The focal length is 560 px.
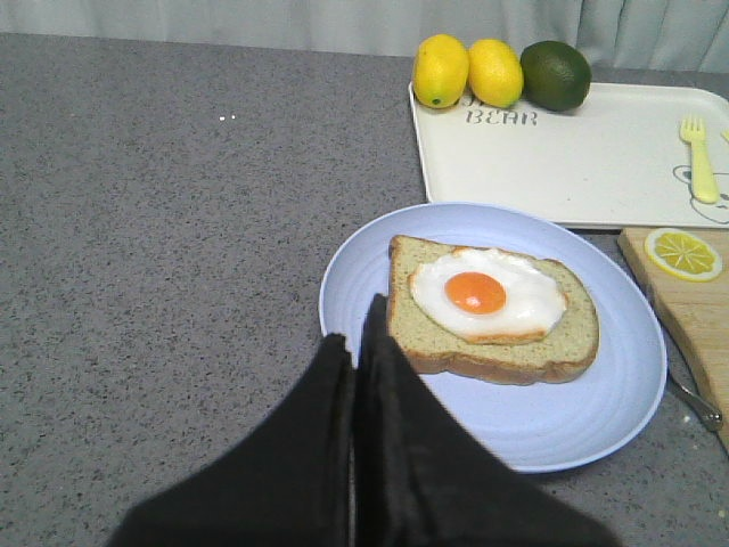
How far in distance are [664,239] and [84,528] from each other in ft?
1.46

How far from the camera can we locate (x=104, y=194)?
0.48 m

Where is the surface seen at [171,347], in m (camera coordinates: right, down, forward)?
(-0.129, 0.065, 0.372)

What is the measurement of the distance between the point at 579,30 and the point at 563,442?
0.57 metres

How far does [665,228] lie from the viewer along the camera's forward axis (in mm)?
465

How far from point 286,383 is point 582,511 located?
186 mm

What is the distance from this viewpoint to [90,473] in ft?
1.01

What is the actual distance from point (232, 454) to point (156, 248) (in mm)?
396

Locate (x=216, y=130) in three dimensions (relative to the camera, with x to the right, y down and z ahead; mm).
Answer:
(-151, -120, 571)

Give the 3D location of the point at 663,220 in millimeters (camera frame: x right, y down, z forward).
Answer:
(265, -25, 500)

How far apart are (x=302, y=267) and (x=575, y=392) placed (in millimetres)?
214

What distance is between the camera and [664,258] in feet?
1.44

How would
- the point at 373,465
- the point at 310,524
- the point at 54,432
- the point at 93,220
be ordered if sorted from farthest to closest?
the point at 93,220
the point at 54,432
the point at 373,465
the point at 310,524

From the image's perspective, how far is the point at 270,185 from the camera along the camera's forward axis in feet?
1.67

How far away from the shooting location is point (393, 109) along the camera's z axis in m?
0.62

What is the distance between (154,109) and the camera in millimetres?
594

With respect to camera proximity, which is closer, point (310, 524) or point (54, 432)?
point (310, 524)

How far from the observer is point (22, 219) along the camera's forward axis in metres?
0.46

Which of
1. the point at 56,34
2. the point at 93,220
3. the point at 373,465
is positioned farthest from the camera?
the point at 56,34

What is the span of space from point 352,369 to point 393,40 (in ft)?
2.20

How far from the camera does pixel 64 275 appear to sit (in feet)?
1.36

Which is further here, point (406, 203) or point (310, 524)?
point (406, 203)

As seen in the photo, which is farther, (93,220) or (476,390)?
(93,220)
